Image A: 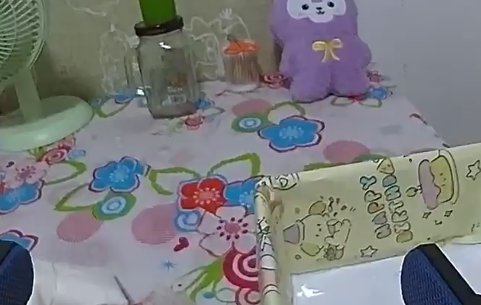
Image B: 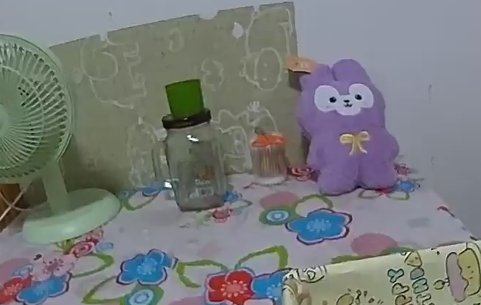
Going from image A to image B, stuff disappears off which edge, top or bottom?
bottom

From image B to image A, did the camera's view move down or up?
down

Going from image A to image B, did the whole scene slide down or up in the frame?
down

